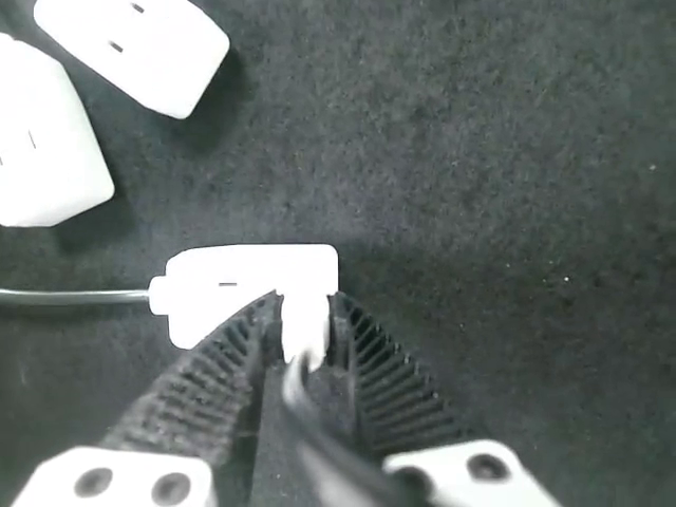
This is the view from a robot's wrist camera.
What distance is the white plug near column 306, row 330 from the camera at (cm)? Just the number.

11.8

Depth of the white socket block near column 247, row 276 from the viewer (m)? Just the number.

0.140

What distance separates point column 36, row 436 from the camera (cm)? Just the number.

16.9

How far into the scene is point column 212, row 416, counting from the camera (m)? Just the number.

0.088

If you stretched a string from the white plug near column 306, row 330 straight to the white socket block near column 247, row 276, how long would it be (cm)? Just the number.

3.1

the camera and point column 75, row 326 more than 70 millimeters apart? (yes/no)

yes

